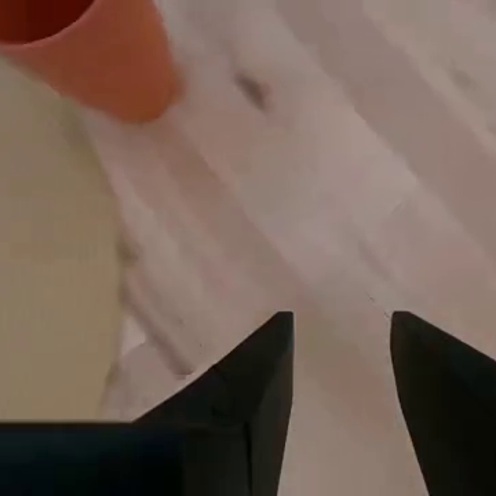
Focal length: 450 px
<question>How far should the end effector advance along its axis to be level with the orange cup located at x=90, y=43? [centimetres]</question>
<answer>roughly 10.1 centimetres</answer>
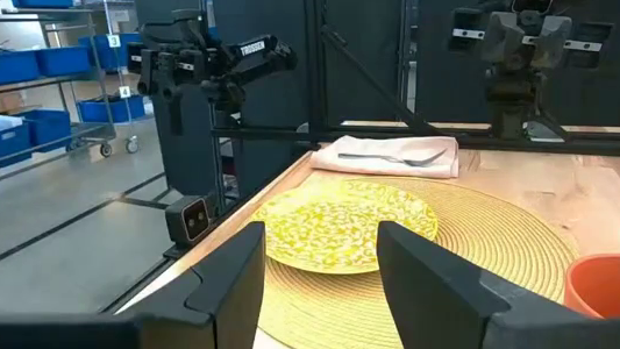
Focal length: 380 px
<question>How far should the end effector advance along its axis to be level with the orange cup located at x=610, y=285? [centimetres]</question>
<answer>roughly 8.2 centimetres</answer>
